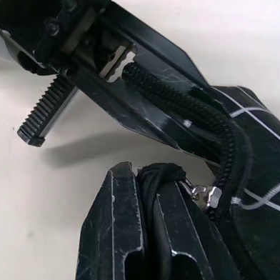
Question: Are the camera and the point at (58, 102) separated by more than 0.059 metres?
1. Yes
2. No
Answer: 1. Yes

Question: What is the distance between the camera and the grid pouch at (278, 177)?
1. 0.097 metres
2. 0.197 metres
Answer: 1. 0.097 metres

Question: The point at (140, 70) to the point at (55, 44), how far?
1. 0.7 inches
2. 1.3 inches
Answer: 2. 1.3 inches

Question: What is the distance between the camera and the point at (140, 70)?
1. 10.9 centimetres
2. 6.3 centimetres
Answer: 1. 10.9 centimetres

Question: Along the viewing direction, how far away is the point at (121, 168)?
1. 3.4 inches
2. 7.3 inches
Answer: 1. 3.4 inches

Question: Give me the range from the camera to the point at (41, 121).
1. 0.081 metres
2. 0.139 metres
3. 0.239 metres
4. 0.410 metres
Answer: 2. 0.139 metres

